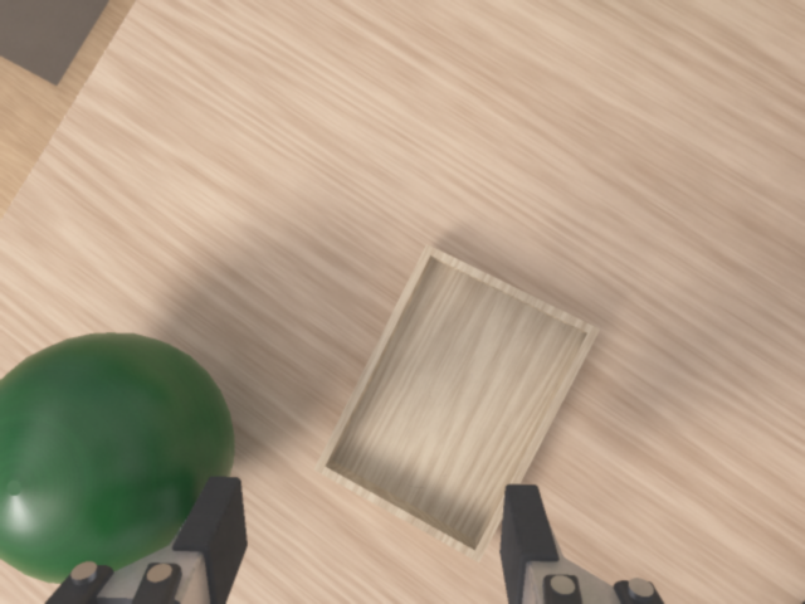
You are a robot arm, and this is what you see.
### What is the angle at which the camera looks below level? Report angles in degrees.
82°

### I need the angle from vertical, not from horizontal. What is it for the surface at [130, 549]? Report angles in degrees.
40°

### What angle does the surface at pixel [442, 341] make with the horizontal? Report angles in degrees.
0°

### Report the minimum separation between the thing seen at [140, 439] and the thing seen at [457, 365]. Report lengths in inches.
0.9 in

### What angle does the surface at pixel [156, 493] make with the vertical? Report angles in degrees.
40°

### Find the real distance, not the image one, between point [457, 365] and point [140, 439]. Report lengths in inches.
3.6 in

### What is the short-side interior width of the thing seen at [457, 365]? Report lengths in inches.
2.0 in

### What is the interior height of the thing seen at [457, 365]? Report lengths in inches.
0.3 in

